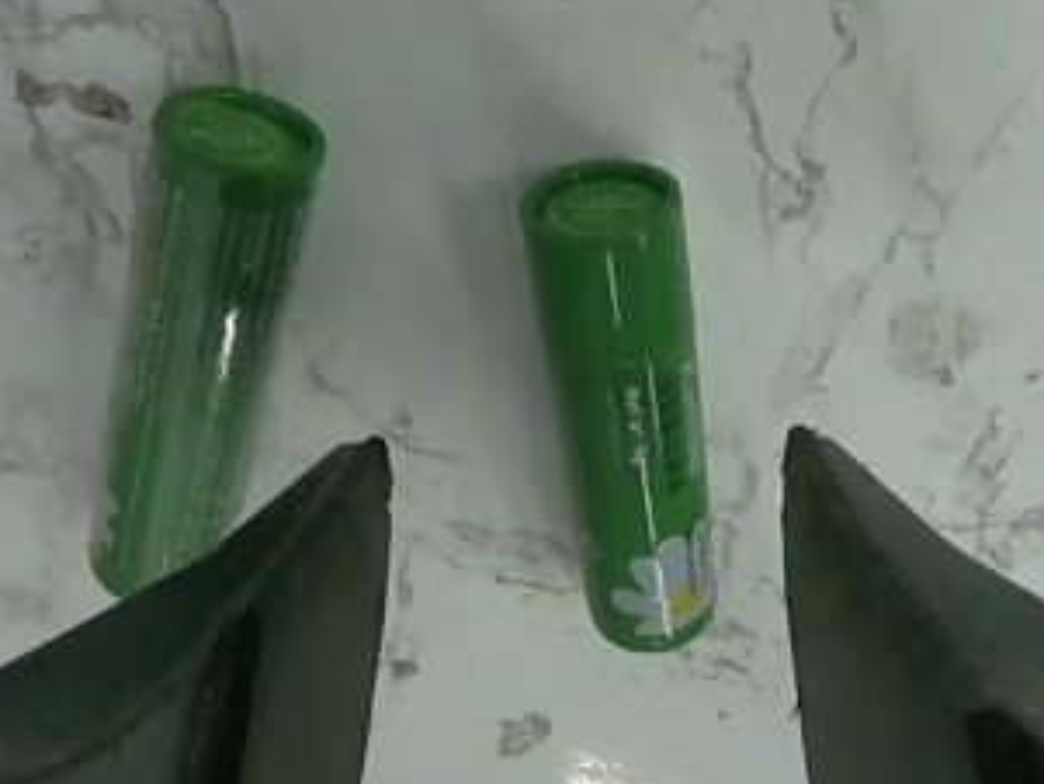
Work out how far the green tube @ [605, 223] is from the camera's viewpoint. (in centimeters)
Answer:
~15.2 centimeters
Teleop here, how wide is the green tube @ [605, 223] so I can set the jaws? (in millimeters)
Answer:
~17 millimeters
